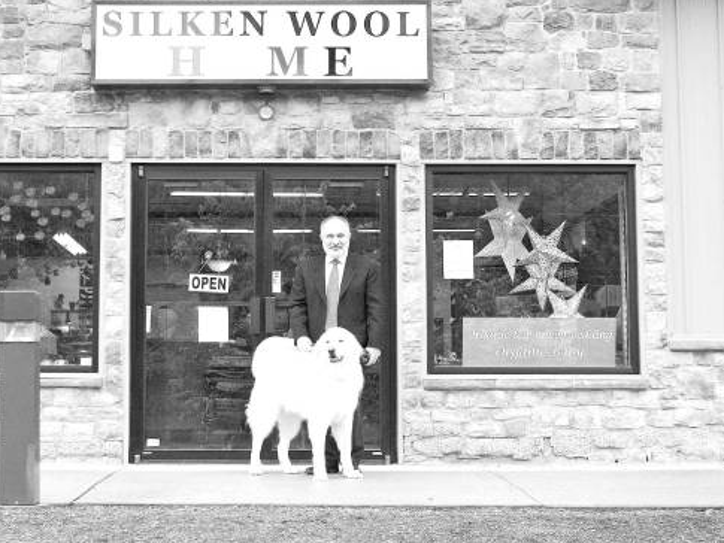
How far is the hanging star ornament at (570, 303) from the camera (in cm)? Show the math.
Edges: (547, 292), (586, 291)
True span ≈ 32.4 cm
Span in the image = sqrt((586 - 547)^2 + (292 - 291)^2) = 39 px
Focal length ≈ 970 px
Depth = focal length * true span / span in the image = 970 * 32.4 / 39 = 805.8 cm
